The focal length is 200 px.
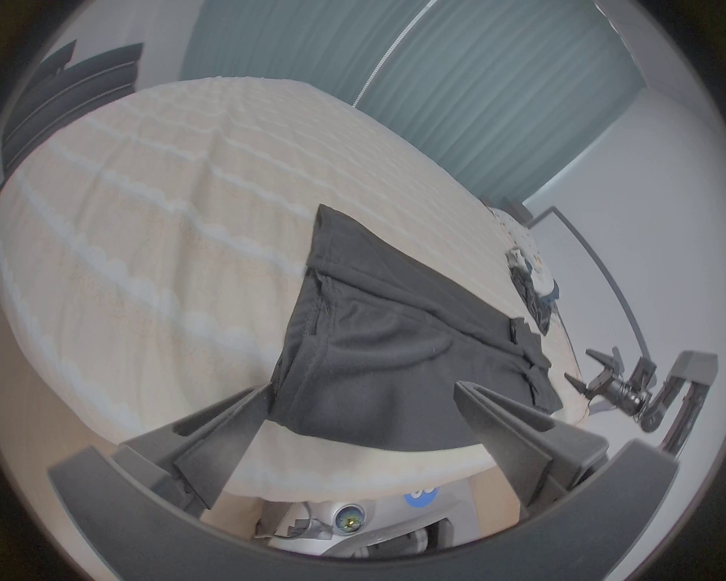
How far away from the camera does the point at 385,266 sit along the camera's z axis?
212 millimetres

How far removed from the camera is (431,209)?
17.42 inches

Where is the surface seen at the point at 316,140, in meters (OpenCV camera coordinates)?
(-0.092, -0.303, 0.330)

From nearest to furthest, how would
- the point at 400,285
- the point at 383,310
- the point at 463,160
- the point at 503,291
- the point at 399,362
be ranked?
the point at 399,362, the point at 383,310, the point at 400,285, the point at 503,291, the point at 463,160

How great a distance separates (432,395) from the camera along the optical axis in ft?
0.542

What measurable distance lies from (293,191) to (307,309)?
0.508 feet

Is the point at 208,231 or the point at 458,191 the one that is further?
the point at 458,191

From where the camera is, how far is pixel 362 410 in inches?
5.02

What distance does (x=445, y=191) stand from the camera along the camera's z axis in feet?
2.226

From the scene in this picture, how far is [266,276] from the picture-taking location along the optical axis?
14.6 cm

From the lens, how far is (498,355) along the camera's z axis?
25.7 centimetres

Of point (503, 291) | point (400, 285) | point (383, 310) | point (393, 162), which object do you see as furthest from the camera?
point (393, 162)

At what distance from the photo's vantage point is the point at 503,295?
44.5cm

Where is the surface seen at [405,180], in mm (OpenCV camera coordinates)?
(112, -286, 462)

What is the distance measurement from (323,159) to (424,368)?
34.9 centimetres

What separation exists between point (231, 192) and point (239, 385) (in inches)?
7.15

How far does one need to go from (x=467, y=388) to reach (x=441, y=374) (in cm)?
11.0

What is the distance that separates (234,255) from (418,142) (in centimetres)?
168.5

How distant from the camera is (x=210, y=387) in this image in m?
0.090

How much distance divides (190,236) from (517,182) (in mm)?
2177

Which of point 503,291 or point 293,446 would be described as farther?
point 503,291

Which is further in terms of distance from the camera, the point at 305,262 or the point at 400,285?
the point at 400,285

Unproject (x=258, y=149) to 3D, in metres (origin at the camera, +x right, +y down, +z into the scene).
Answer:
(-0.148, -0.201, 0.222)
